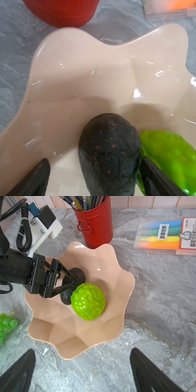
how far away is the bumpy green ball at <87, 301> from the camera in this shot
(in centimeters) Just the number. 21.5
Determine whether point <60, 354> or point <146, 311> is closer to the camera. point <60, 354>
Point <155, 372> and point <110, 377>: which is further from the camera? point <110, 377>
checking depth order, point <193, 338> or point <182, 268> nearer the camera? point <193, 338>
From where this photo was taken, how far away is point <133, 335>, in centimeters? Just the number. 24.5
